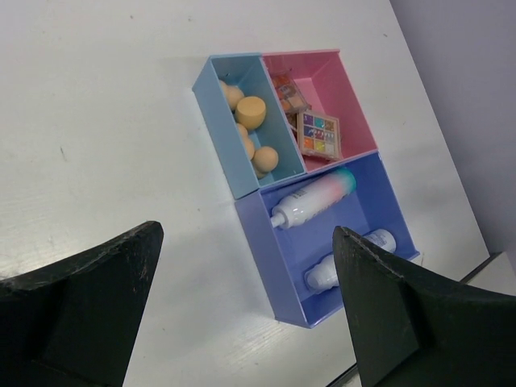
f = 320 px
How far off is the white tube at <298, 207> from the hand's fingertips? Measure in inches.

approx. 10.7 inches

From the wrist camera, does the palette at <318, 129> show up left or right of the gripper?

right

if the hand moves 9 inches straight ahead, does it still fall short of the palette at <318, 129>
Write 1 for yes and 0 for no.

1

